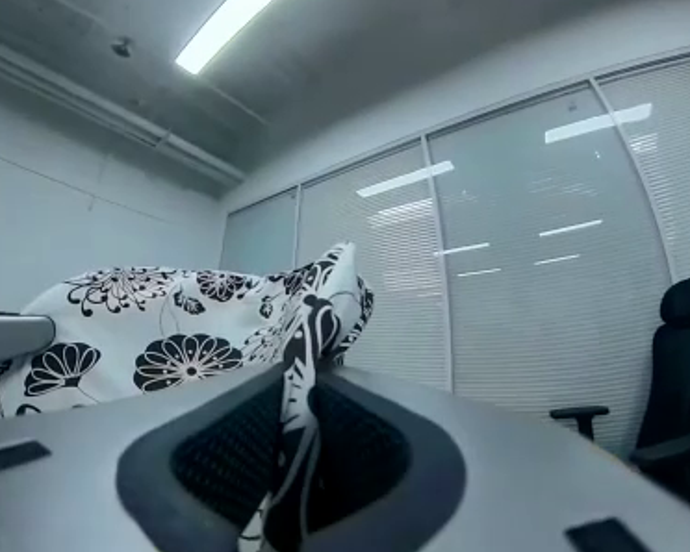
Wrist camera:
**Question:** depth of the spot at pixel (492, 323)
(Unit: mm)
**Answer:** That's 1293 mm.

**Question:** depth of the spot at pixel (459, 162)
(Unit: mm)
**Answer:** That's 1484 mm.

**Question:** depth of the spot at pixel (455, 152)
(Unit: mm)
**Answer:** That's 1498 mm.

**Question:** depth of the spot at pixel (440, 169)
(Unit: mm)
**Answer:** That's 1538 mm.

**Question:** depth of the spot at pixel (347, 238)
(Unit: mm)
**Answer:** That's 1807 mm.

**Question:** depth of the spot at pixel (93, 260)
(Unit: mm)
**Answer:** That's 1796 mm.

